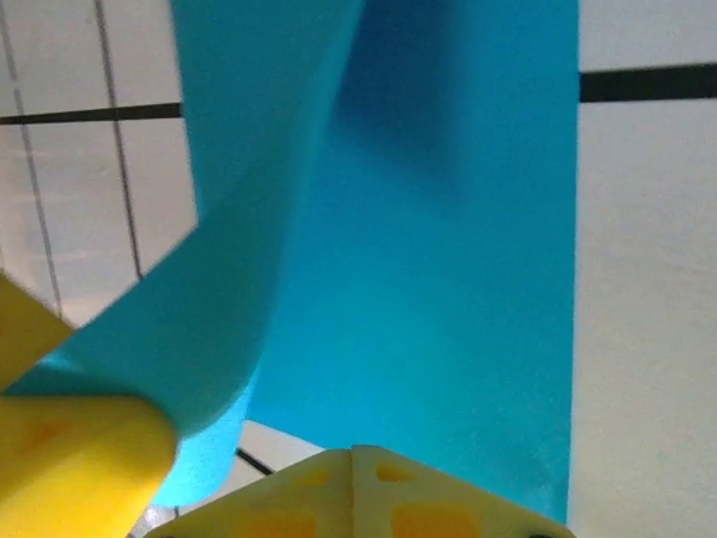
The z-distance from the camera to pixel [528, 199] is 3.3 inches.
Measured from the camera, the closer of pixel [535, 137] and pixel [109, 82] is pixel [535, 137].
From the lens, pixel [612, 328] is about 3.1 inches away.
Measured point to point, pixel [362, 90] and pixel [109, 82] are 4.3 inches apart.
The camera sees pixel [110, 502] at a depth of 2.9 inches.
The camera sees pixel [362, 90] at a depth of 3.9 inches.
